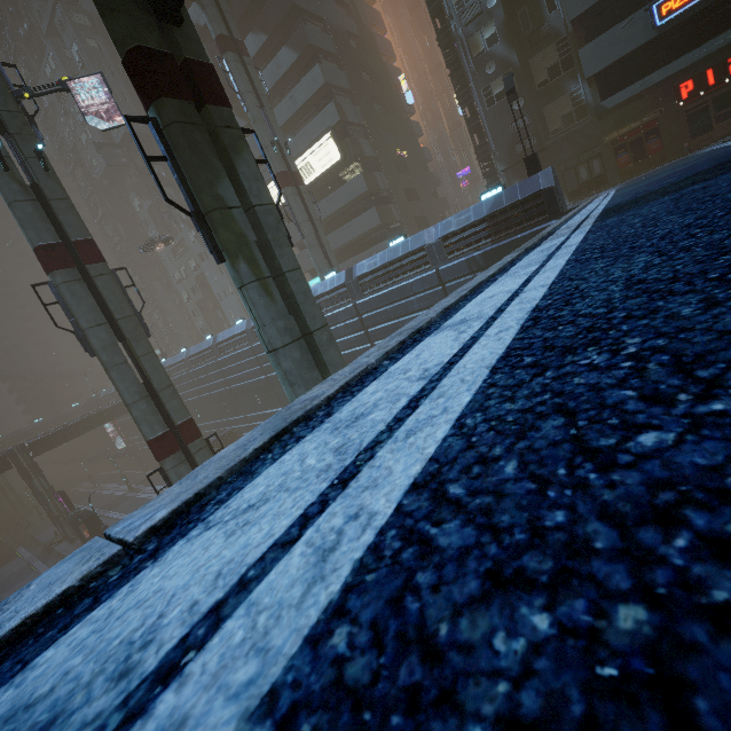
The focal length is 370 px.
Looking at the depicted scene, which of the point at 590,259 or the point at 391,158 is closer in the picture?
the point at 590,259

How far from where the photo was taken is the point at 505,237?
57.2 ft

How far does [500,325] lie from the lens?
5.79 ft

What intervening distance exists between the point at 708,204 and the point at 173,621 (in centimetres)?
369

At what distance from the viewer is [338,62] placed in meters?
33.1

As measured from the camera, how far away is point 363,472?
3.06ft

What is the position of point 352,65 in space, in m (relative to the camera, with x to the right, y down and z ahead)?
(-1.23, -27.92, 34.15)

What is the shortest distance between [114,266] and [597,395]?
303 feet

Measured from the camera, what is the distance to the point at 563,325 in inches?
54.1

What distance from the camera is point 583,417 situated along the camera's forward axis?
30.0 inches

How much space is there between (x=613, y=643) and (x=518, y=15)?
33.4 metres

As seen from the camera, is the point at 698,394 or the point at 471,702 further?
the point at 698,394

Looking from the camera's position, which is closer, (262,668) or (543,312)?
(262,668)

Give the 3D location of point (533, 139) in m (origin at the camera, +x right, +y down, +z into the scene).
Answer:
(10.85, -14.64, 23.72)

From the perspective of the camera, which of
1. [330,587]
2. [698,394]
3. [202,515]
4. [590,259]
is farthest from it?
[590,259]

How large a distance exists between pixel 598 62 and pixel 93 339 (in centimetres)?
2903

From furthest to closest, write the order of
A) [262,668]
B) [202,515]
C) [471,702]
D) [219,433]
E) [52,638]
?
[219,433], [202,515], [52,638], [262,668], [471,702]

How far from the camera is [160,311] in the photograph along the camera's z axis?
60118 millimetres

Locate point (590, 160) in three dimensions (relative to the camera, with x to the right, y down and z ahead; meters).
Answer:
(14.94, -13.58, 24.34)

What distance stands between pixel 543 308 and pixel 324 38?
4109 centimetres

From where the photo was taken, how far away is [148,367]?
16.9 m

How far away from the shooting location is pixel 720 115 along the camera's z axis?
2059cm

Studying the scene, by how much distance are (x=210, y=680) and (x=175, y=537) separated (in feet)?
2.19
